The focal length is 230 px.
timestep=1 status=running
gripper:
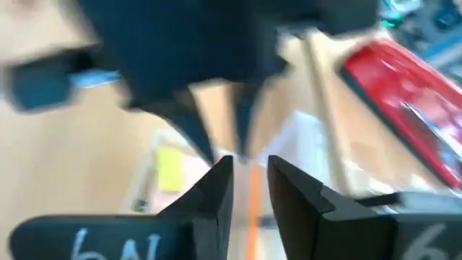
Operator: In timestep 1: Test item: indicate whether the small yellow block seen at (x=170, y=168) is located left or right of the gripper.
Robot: left
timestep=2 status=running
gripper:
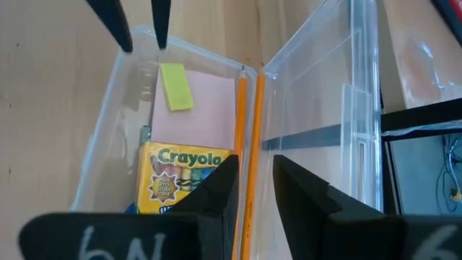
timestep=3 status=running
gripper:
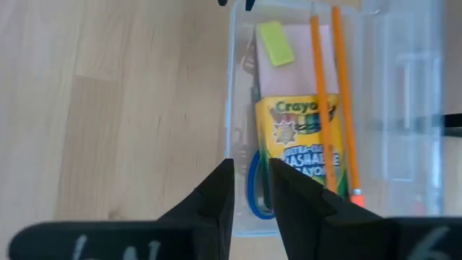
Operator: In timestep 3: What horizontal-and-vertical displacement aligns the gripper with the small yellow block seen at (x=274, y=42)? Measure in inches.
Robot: right by 1.4; up by 2.2
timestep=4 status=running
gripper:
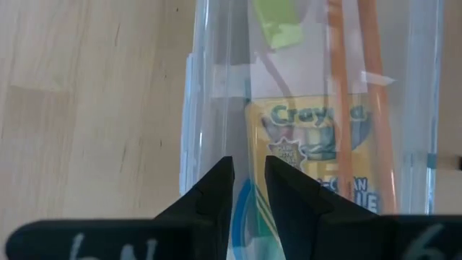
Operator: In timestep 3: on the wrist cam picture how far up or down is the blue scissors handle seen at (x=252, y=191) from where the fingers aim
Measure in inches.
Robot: down by 3.1
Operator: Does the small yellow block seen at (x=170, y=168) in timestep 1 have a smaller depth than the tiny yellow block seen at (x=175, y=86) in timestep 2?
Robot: No.
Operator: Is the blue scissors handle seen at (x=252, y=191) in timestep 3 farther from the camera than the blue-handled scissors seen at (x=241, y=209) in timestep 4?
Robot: Yes.
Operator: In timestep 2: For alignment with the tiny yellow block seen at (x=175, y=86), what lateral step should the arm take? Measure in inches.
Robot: left by 2.4
